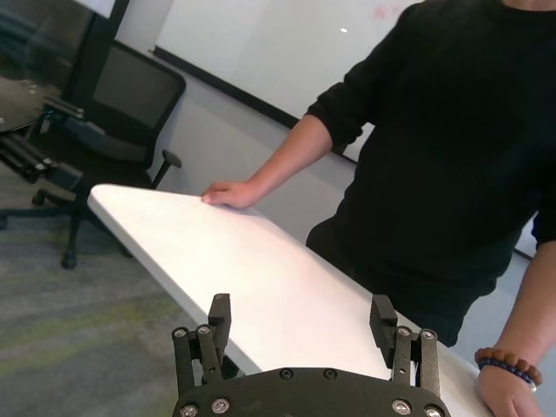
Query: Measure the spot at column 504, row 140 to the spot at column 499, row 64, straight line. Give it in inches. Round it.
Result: 4
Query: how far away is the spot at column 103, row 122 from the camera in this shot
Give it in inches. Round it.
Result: 70
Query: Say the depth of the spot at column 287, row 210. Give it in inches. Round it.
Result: 60
